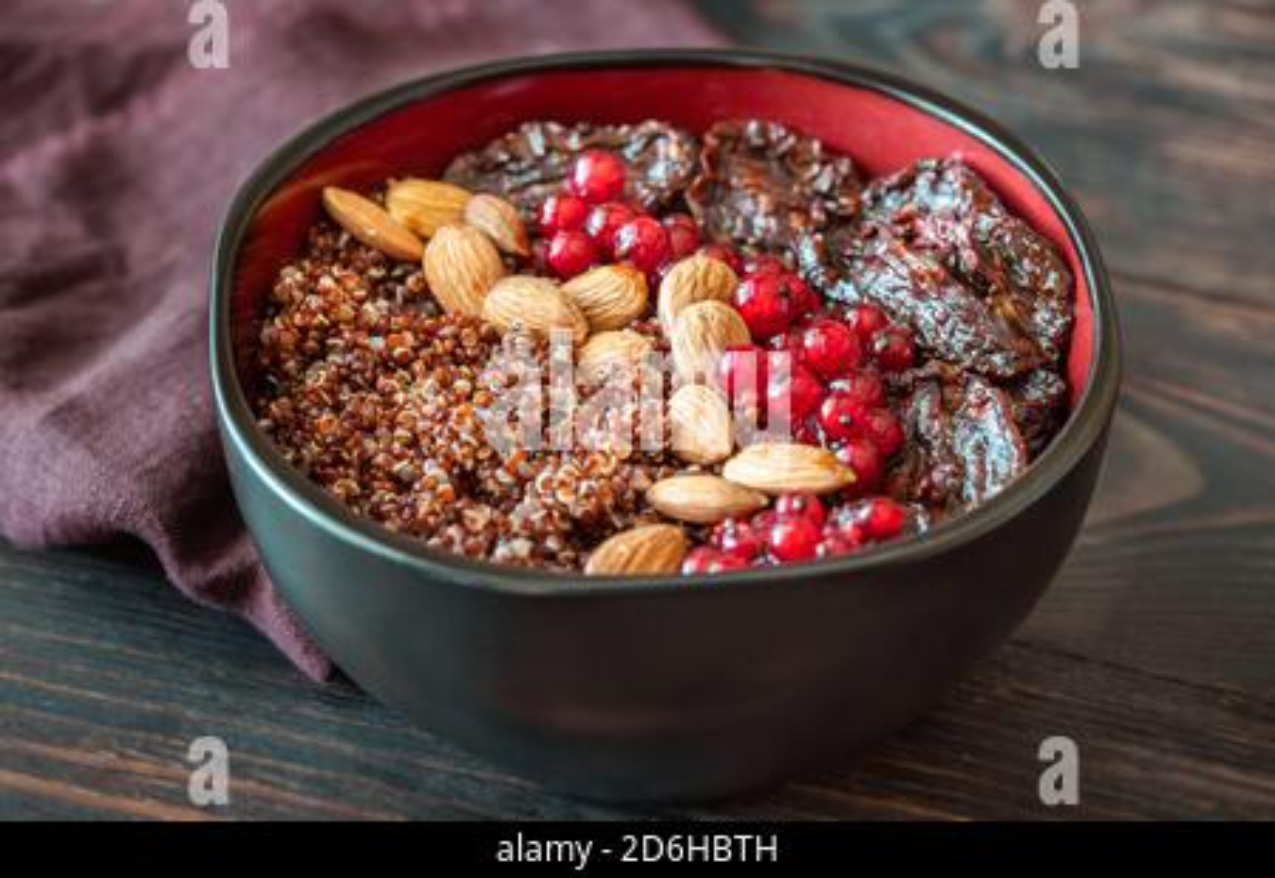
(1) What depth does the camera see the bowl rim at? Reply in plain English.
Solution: Close to 432 millimeters.
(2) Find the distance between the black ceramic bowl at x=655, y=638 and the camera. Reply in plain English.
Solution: Roughly 436 millimeters from the viewpoint.
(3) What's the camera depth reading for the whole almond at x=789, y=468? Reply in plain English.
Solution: 479 millimeters, roughly.
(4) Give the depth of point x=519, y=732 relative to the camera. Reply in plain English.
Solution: 457 millimeters.
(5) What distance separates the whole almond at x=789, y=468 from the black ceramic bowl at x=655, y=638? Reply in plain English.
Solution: It's about 56 millimeters.
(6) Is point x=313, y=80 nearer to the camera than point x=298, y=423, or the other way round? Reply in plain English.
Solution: Going with point x=298, y=423.
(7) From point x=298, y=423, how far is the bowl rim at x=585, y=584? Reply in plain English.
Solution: approx 88 millimeters
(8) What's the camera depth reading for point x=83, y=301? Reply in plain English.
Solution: It's 589 millimeters away.
